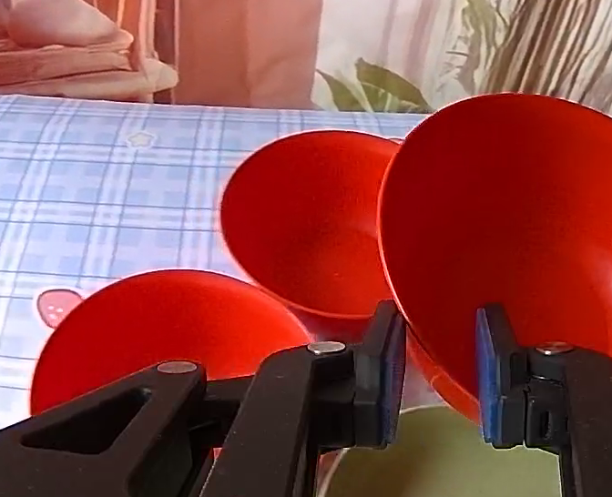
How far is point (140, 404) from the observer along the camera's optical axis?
0.091m

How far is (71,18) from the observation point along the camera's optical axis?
46.2 cm

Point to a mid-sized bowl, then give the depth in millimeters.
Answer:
[304,225], 340 millimeters

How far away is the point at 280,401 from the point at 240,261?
20.5 cm

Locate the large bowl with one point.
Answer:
[541,234]

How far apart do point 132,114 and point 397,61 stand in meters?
0.199

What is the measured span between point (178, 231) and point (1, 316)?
3.99 inches

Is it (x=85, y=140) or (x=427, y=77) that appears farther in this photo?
(x=427, y=77)

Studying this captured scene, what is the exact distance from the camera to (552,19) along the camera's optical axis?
44.9 cm

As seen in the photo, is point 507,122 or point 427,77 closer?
point 507,122

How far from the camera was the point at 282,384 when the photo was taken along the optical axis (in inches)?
3.69

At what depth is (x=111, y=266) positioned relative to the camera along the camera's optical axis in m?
0.329

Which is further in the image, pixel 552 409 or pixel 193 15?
pixel 193 15

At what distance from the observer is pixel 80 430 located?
0.084 metres

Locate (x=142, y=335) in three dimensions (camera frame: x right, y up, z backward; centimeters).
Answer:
(-6.7, -3.6, -27.1)

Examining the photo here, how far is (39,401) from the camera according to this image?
229mm

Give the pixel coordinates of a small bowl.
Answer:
(158,343)

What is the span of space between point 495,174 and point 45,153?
0.913 feet

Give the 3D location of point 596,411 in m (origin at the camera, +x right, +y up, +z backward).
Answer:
(0.035, -0.021, -0.079)

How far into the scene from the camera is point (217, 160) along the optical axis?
15.13 inches
